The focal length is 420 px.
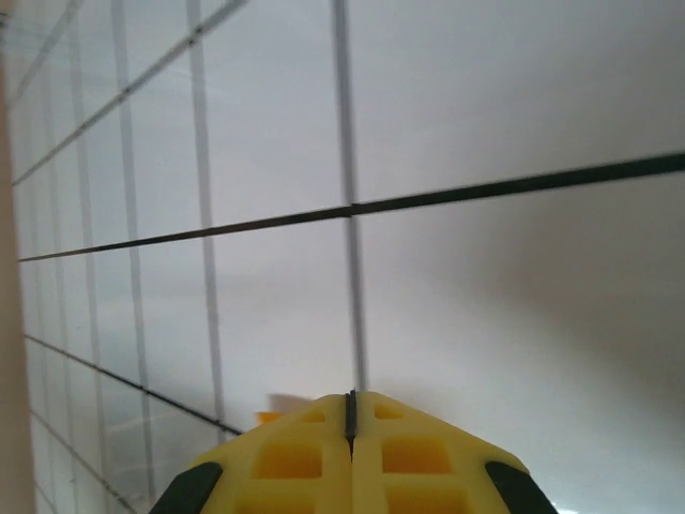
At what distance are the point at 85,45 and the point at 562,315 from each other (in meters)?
0.390

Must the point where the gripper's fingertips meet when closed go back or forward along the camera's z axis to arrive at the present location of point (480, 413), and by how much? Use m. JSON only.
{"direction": "forward", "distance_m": 0.026}

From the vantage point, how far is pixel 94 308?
35.0 centimetres

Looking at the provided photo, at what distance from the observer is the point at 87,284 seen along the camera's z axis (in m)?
0.360

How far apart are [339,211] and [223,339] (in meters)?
0.102

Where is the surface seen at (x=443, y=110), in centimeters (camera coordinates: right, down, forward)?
(2.9, -4.3, 12.1)

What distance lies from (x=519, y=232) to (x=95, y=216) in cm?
33.3

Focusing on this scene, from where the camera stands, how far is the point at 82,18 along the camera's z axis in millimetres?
329

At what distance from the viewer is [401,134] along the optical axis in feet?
0.431

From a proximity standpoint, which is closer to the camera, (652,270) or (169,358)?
(652,270)

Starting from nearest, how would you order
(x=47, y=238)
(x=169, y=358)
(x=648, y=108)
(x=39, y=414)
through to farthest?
(x=648, y=108), (x=169, y=358), (x=47, y=238), (x=39, y=414)

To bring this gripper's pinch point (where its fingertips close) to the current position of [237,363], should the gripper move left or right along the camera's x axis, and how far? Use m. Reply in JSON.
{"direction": "left", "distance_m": 0.053}

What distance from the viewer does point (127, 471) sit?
320 mm

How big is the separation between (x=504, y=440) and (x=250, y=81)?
16.7cm

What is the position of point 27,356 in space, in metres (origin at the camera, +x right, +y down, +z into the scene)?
(-0.424, 0.127, 0.564)

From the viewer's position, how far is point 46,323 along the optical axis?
0.474m

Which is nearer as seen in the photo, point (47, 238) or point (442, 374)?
point (442, 374)

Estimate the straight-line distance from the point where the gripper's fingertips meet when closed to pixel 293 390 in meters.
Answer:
0.088

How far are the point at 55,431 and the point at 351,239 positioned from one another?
505mm

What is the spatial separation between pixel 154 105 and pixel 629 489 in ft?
0.906

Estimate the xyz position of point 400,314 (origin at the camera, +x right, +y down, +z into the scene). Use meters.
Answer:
(0.019, 0.017, 0.136)

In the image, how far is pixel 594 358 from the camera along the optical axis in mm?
98

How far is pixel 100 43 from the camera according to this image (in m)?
0.308

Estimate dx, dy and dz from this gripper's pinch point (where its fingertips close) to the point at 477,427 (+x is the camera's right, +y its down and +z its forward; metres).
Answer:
(0.037, 0.013, 0.026)

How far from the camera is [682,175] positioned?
0.085 m

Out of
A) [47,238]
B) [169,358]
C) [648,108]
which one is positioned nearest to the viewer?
[648,108]

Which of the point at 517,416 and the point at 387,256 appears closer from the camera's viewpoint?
the point at 517,416
